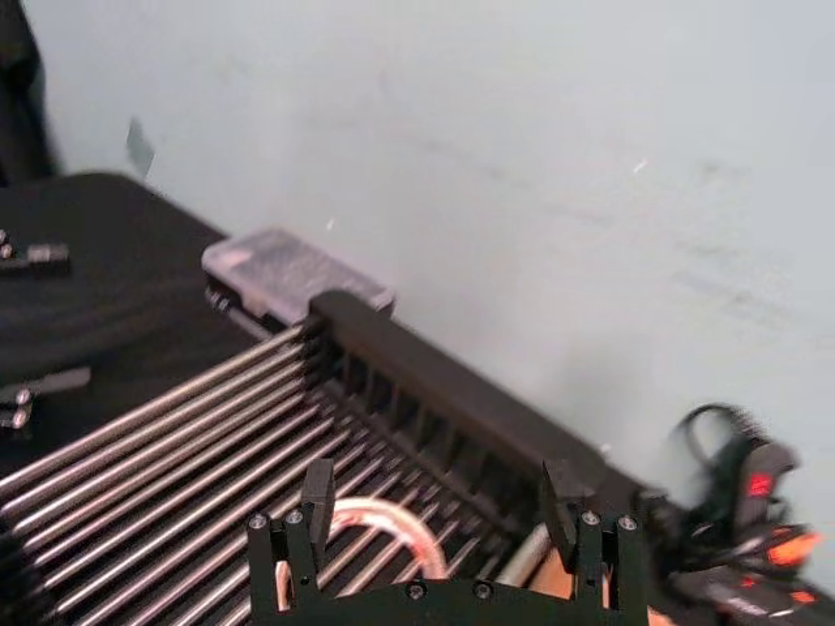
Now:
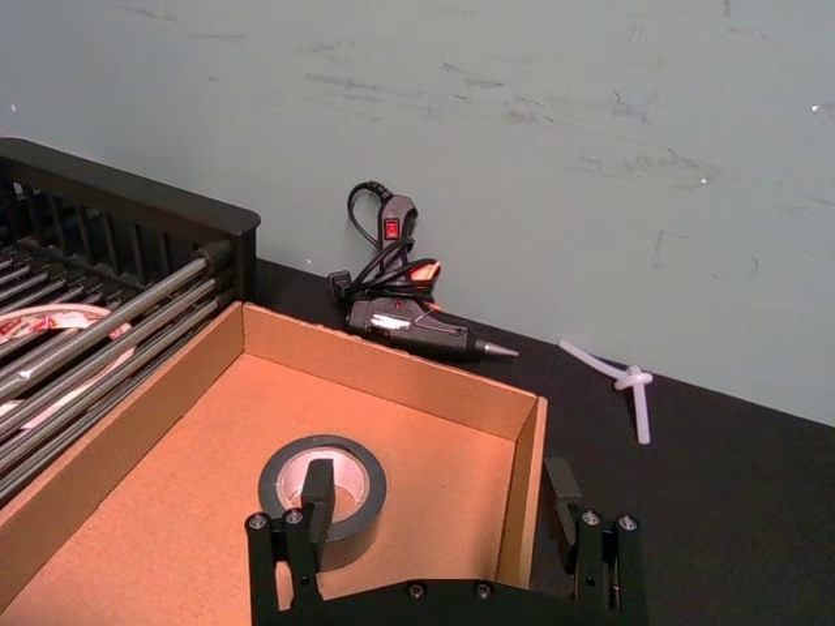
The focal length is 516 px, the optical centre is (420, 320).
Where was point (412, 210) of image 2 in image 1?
[790, 466]
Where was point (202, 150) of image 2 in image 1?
[514, 310]
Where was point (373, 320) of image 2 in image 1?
[709, 591]
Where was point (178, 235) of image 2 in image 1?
[506, 463]
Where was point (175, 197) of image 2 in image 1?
[507, 411]
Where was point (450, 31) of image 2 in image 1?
out of view
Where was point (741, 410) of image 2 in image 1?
out of view
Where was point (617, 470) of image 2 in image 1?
out of view
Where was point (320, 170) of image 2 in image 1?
[659, 371]
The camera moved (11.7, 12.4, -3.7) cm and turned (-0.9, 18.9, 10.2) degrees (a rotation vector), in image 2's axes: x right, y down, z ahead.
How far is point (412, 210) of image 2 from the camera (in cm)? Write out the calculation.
Same point in image 1: (790, 466)
Lens distortion: small
Corrected for the turn = (790, 466) rotated by (0.9, -18.9, -10.2) degrees = (590, 392)
Disparity in y = 392 - 210 = 182 px
Pixels from centre = 392 - 320 = 72 px
Depth = (focal length * move down - pixels from centre * move ahead) / disparity = (516 * 12.4 - 72 * (-3.7)) / 182 = (6398.4 - (-266.4)) / 182 = 6664.8 / 182 = 36.6 cm
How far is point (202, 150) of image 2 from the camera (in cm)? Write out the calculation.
Same point in image 1: (514, 310)
Lens distortion: small
Corrected for the turn = (514, 310) rotated by (0.9, -18.9, -10.2) degrees = (339, 301)
Disparity in y = 301 - 150 = 151 px
Pixels from centre = 301 - 320 = -19 px
Depth = (focal length * move down - pixels from centre * move ahead) / disparity = (516 * 12.4 - (-19) * (-3.7)) / 151 = (6398.4 - 70.3) / 151 = 6328.1 / 151 = 41.9 cm
